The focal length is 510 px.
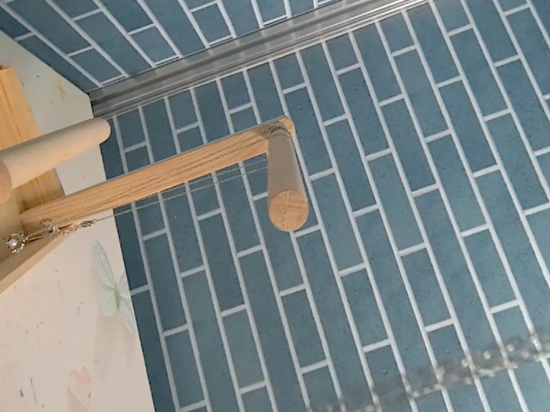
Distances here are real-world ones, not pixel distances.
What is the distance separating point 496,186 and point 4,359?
1.847ft

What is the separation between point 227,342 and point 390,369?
0.682 feet

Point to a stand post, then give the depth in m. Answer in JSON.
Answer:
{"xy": [154, 175], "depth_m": 0.405}

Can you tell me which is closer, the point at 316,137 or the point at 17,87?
the point at 17,87

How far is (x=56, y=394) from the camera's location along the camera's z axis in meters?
0.449

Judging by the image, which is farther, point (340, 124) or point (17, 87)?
point (340, 124)

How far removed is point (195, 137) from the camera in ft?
2.360

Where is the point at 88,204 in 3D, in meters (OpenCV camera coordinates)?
(-0.154, -0.003, 0.430)

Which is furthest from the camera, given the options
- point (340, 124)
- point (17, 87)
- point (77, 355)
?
point (340, 124)

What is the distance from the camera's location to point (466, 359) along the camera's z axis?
0.634m

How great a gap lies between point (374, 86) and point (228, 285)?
319 mm

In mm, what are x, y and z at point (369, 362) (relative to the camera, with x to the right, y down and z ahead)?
(117, 178, 657)

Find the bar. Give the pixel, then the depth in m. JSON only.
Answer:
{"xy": [287, 179], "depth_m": 0.248}

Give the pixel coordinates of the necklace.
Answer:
(440, 366)

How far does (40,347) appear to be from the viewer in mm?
443

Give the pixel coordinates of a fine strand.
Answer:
(46, 229)

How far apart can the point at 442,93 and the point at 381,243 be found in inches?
8.15

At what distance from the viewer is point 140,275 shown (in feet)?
2.335

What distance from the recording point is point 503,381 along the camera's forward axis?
631 mm

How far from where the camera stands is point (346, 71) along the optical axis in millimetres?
698

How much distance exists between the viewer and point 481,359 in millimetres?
631
